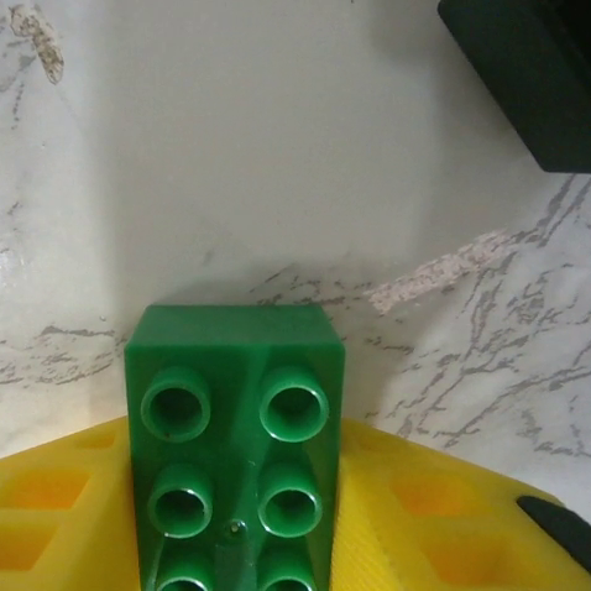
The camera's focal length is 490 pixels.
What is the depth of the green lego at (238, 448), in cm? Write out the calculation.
Real span ≈ 3.1 cm
Edges: (131, 448), (339, 448)
Span in pixels = 339 - 131 = 208 px
Depth = focal length × real span / span in pixels = 490 × 3.1 / 208 = 7.3 cm
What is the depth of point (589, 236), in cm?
8.5
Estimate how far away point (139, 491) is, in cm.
7.5
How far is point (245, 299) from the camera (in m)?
0.09
